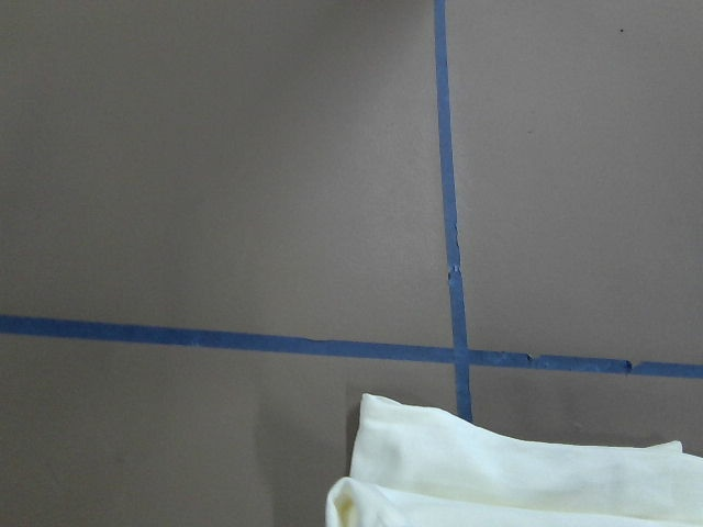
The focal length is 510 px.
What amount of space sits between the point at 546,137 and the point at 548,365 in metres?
0.188

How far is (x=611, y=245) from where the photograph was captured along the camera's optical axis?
15.39 inches

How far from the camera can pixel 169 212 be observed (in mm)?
321

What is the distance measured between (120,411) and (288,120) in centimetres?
21.8

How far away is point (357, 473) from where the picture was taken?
287 millimetres

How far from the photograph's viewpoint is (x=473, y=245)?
1.191ft

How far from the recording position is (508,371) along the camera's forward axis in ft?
1.097

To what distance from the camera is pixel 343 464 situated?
0.291 m

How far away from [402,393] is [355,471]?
54mm

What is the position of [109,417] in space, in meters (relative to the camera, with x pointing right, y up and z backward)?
(-0.130, -0.081, -0.274)

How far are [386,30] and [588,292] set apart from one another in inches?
10.26

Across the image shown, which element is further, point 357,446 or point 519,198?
point 519,198

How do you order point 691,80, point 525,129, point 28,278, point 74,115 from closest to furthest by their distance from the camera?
1. point 28,278
2. point 74,115
3. point 525,129
4. point 691,80

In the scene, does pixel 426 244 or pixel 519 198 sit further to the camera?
pixel 519 198

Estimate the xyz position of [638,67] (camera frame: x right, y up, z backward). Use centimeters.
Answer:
(26.6, 18.5, -47.2)

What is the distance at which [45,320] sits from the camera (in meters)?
0.285

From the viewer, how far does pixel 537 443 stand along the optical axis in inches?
12.34

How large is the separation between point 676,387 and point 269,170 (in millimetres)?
322

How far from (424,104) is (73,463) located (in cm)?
33.3

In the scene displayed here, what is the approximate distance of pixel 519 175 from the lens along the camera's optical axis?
39.5 centimetres

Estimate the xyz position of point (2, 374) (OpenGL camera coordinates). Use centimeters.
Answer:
(-18.6, -5.8, -27.1)

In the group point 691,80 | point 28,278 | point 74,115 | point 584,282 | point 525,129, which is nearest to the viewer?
point 28,278
